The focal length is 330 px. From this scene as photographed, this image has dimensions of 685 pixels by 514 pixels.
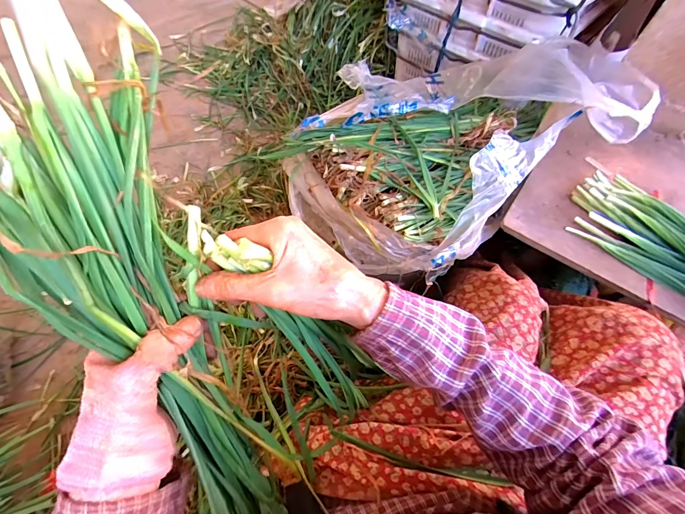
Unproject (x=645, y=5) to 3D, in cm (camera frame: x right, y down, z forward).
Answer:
(73.2, -60.9, 79.4)

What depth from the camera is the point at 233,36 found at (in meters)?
1.581

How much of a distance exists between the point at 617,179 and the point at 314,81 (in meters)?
1.113

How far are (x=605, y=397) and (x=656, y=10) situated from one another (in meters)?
0.919

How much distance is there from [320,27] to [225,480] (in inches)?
58.45

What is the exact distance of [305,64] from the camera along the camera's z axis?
1.345 metres

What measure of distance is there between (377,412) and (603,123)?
2.133 ft

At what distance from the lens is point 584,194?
0.569 metres

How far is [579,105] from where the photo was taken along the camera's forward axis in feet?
1.799

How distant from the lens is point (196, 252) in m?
0.235

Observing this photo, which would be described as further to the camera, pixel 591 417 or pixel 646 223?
pixel 646 223

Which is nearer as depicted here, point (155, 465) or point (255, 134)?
point (155, 465)

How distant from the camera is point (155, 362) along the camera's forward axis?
223 millimetres

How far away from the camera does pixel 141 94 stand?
21.8cm

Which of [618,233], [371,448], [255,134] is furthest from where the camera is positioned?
[255,134]

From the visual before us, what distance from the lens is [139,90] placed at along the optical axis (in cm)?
21.7

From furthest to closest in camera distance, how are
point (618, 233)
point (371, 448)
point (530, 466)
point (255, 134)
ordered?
1. point (255, 134)
2. point (618, 233)
3. point (371, 448)
4. point (530, 466)

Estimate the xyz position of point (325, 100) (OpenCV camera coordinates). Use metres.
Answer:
(-0.070, -0.634, 1.333)

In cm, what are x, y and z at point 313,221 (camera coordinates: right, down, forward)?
(-5.7, -6.9, 63.5)

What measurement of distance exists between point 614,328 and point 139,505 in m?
0.534

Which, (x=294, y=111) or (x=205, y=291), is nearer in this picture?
(x=205, y=291)

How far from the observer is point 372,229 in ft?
1.649

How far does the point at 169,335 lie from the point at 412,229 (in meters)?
0.371
